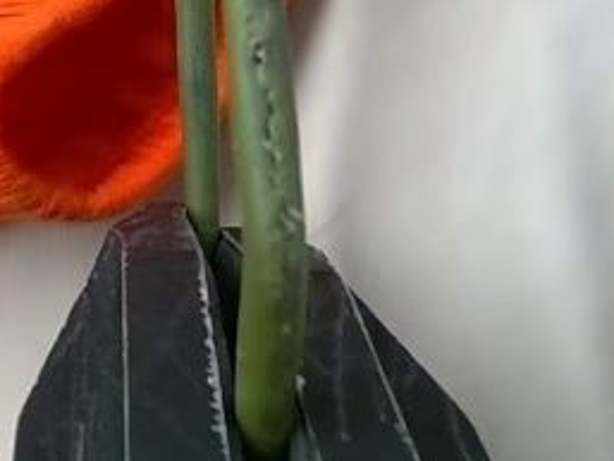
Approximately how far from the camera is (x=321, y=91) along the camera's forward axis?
0.384 ft

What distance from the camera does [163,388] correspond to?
0.06 m

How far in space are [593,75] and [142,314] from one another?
63 mm

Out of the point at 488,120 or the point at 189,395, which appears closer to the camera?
the point at 189,395

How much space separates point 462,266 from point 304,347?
0.146 feet

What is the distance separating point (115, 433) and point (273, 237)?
1.6 centimetres

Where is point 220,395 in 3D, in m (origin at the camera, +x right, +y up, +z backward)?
(-0.006, -0.011, -0.064)

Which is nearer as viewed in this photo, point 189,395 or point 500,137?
point 189,395

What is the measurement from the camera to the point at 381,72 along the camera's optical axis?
116 millimetres

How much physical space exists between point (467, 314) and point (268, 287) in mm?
49

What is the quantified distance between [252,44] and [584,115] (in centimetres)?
5.8

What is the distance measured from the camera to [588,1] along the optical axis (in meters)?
0.11

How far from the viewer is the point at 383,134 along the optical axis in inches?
4.53

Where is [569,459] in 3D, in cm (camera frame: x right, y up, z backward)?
(2.6, -2.3, -10.4)

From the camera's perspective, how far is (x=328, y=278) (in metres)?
0.08

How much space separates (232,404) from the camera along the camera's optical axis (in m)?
0.07

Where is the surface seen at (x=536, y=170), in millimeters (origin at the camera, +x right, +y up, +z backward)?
(25, 7, -110)

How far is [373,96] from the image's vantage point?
11.6 cm

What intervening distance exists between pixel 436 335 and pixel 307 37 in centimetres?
3.9

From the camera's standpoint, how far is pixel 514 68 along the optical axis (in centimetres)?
11.2

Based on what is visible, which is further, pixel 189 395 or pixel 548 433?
pixel 548 433
